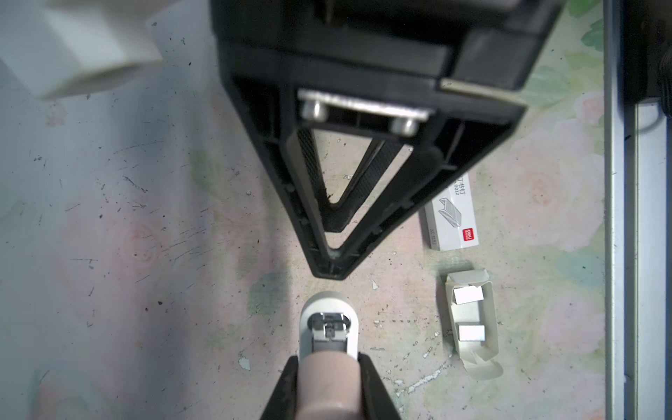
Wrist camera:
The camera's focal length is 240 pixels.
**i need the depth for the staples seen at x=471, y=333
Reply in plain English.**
7.6 inches or so.

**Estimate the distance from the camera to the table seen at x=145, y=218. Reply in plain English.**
Close to 8.8 inches.

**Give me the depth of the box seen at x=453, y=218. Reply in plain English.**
That's 7.1 inches.

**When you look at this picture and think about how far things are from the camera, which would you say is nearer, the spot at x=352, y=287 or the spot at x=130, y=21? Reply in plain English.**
Looks like the spot at x=130, y=21.

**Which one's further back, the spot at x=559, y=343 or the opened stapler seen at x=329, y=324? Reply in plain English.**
The spot at x=559, y=343.

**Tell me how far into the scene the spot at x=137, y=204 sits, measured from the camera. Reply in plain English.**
Estimated at 8.8 inches.

